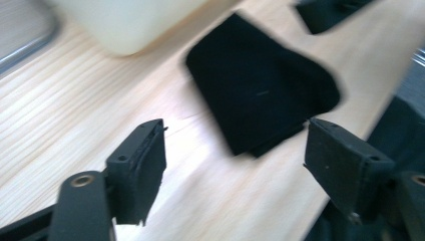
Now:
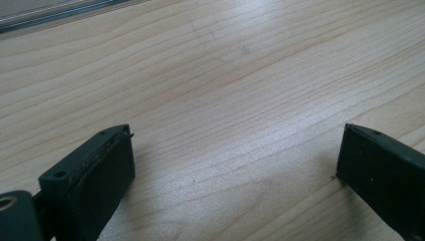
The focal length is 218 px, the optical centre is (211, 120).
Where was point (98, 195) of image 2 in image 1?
on the gripper
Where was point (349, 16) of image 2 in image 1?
[62, 120]
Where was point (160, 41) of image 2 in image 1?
out of view
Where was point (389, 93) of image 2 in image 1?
hidden
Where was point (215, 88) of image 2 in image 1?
out of view
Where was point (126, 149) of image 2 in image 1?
on the gripper
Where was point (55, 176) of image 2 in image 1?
on the gripper
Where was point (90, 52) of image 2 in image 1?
out of view
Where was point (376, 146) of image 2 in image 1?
on the gripper
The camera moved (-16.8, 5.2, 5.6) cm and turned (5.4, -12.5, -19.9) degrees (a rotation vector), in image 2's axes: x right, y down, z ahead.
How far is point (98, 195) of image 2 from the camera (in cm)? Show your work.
Same point in image 1: it moves with the camera, so can't triangulate
Estimated depth: about 6.4 cm
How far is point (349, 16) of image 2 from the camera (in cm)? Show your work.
Same point in image 1: (62, 120)
Lens distortion: small
Without the rotation = (62, 120) rotated by (-5.4, 12.5, 19.9) degrees = (128, 102)
Disparity in x = 128 - 349 = -221 px
Pixels from centre = 128 - 211 = -83 px
Depth = (focal length * move right - pixels from centre * move ahead) / disparity = (218 * (-16.8) - (-83) * 5.6) / (-221) = (-3662.4 - (-464.8)) / (-221) = -3197.6 / (-221) = 14.5 cm
